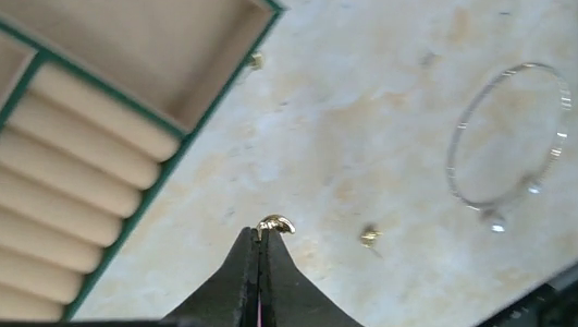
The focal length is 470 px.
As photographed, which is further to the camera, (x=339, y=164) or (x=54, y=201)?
(x=339, y=164)

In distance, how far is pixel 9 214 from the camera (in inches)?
7.02

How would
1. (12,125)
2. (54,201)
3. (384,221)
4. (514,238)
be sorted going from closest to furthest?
(12,125)
(54,201)
(384,221)
(514,238)

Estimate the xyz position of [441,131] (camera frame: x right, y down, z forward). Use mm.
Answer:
(95, -20, 300)

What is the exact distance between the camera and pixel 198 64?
0.686 ft

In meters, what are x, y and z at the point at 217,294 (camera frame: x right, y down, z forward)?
(-0.014, 0.025, 0.089)

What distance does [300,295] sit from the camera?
0.089 meters

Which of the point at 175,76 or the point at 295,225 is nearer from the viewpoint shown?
the point at 175,76

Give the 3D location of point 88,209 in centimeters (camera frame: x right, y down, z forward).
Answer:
(-8.5, 2.0, 19.4)

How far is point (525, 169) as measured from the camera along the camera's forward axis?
0.358m

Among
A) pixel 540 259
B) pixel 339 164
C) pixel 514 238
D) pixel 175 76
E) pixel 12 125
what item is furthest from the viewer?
pixel 540 259

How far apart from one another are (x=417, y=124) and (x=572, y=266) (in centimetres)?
28.5

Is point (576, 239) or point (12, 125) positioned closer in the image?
point (12, 125)

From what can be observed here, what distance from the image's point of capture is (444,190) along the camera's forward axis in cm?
32.5

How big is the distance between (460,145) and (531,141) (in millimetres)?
70

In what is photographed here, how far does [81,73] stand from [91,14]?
0.027 m

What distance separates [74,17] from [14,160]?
0.059 metres

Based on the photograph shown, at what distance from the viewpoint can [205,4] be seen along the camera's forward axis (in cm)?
19.9

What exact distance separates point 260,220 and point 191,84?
0.090 m

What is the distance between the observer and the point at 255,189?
0.830ft

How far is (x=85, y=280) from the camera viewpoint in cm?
20.5

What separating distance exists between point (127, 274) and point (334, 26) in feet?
0.535

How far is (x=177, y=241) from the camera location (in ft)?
0.799
